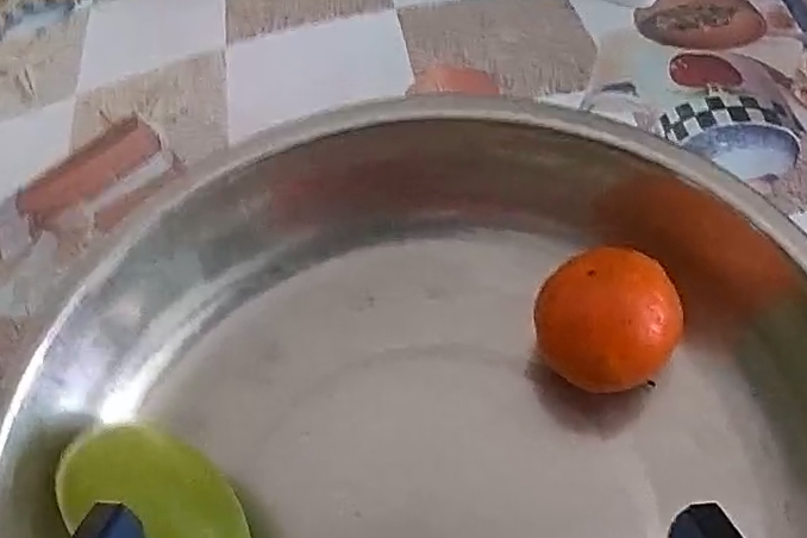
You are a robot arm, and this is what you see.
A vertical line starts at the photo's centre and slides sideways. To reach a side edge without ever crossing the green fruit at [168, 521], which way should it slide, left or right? Right.
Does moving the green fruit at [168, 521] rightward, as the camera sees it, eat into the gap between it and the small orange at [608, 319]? Yes.
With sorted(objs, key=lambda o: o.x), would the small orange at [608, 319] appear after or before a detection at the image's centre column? After.
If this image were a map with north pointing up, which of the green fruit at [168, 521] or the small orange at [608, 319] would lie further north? The small orange.
